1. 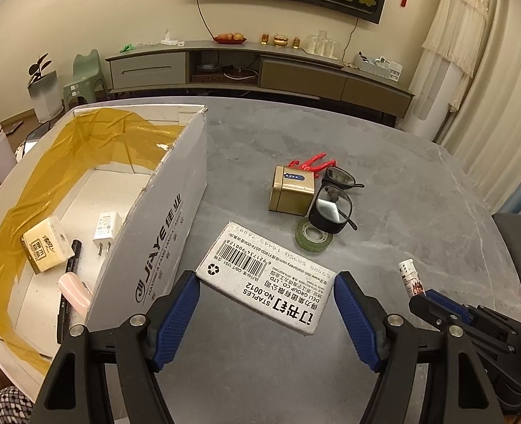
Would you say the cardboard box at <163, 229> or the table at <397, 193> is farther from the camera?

The table.

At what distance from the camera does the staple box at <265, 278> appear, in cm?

Around 11.1 cm.

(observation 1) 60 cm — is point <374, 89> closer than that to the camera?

No.

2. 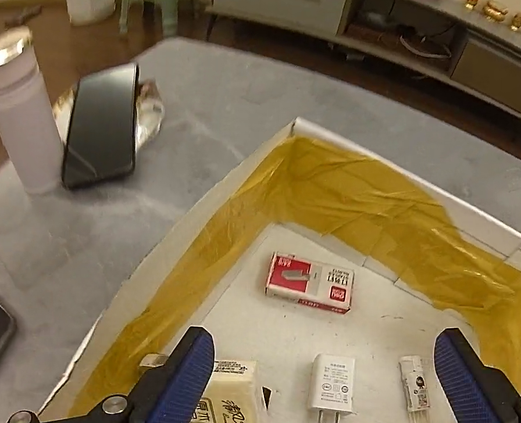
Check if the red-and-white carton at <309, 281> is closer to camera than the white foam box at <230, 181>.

No.

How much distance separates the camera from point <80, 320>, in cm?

Around 26.2 cm.

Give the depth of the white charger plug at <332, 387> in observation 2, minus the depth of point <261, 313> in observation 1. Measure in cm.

12.0 cm.

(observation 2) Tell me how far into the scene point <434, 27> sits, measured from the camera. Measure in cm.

Around 138.1 cm.

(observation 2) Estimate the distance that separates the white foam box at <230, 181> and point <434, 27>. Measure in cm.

Around 165.9 cm.

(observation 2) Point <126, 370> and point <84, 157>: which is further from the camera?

Point <84, 157>.

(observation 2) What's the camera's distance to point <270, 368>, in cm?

Around 25.1 cm.

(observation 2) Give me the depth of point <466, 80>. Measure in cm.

Around 120.6 cm.

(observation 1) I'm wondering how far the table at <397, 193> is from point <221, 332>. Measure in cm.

Around 36.9 cm.

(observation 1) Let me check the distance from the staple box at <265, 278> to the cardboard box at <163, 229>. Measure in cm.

Around 10.7 cm.

